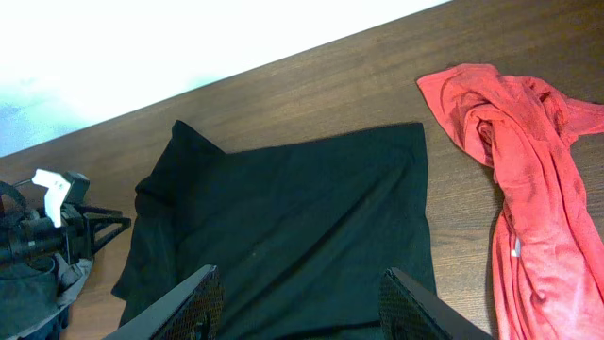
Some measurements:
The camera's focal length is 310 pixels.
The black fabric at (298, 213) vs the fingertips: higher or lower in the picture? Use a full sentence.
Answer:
The black fabric at (298, 213) is higher in the picture.
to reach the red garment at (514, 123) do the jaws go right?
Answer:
Yes
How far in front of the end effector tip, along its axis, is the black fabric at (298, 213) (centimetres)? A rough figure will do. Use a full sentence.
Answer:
The approach-axis offset between the TCP and the black fabric at (298, 213) is 37 centimetres.
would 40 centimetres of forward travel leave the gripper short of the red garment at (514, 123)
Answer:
No
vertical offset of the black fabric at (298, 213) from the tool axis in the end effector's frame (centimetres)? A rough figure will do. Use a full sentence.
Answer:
For the arm to point straight at the black fabric at (298, 213), its up/down shift in the gripper frame is 21 centimetres down.
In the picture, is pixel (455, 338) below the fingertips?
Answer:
Yes.
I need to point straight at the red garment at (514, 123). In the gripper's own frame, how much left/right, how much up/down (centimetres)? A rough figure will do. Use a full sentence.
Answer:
To line the gripper up with the red garment at (514, 123) in its own frame, it should move 29 centimetres right and 4 centimetres down.
